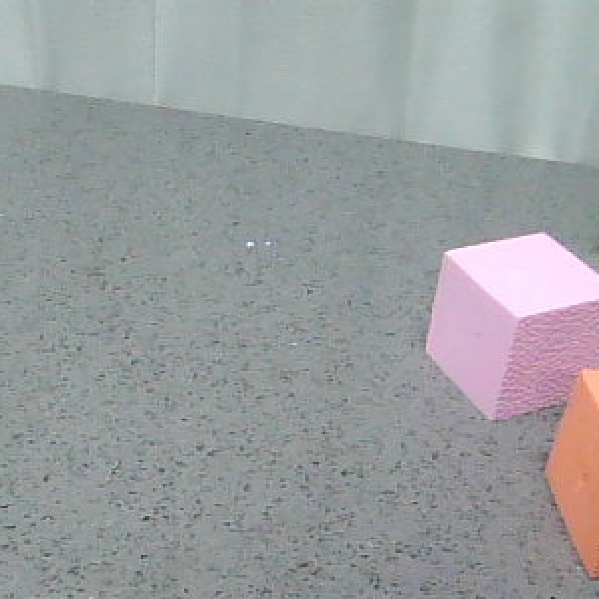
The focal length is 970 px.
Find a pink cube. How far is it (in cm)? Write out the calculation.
Pixel: (522, 312)
Endpoints: (453, 378), (575, 256)
Apparent size = sqrt((575 - 453)^2 + (378 - 256)^2) = 173 px
Real size ≈ 8.1 cm
Depth = focal length * real size / apparent size = 970 * 8.1 / 173 = 45.4 cm
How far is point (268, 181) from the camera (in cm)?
64.5
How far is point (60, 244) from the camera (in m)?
0.558
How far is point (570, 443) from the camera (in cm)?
40.7
